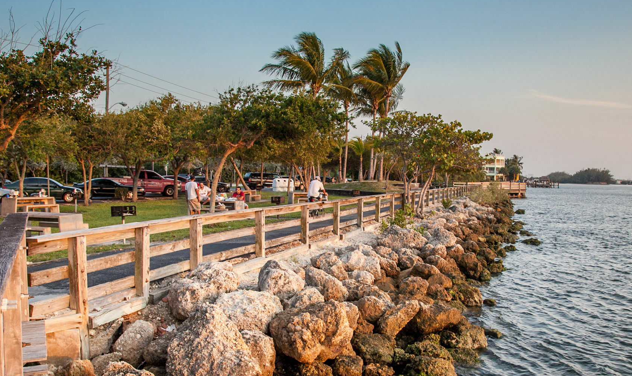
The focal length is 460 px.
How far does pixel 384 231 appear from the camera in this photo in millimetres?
13346

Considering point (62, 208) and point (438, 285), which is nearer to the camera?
point (438, 285)

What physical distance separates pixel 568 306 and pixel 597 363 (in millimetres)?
3462

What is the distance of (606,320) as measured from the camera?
9674 millimetres

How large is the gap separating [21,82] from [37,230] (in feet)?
10.3

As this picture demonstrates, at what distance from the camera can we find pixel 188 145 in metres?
24.2

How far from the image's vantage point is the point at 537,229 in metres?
27.0

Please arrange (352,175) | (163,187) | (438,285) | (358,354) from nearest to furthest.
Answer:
(358,354) → (438,285) → (163,187) → (352,175)

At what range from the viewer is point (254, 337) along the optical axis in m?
5.45

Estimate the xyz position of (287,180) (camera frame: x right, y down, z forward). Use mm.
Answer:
(-2660, -687, 43297)

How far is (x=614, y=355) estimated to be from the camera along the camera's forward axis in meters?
7.75

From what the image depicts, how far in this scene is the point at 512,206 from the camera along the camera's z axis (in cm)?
4271

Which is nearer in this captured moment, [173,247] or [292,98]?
[173,247]

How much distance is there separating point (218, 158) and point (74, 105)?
96.9 ft

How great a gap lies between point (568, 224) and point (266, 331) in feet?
98.2

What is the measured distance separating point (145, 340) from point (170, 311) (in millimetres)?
820

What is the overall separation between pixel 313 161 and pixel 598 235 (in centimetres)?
1760

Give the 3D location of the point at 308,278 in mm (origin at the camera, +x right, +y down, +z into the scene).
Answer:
(-128, 1558, 7919)

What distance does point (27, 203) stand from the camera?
614 inches

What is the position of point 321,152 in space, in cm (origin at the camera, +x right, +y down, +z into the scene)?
(39, -229, 2948)

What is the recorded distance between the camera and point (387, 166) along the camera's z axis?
173 ft

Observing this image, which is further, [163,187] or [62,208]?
[163,187]

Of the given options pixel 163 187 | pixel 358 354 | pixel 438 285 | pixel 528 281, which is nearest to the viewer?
pixel 358 354
